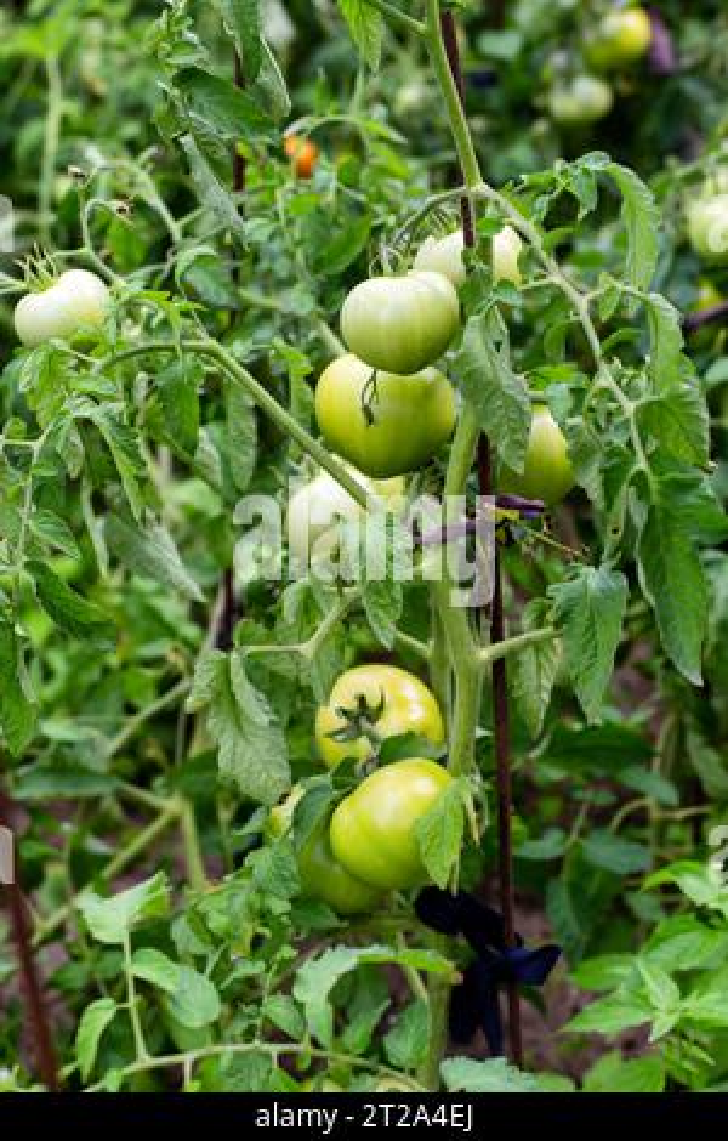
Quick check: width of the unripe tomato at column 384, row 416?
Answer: 0.2 feet.
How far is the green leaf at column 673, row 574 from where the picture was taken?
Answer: 3.9 feet.
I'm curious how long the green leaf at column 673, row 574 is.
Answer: 0.3 feet.
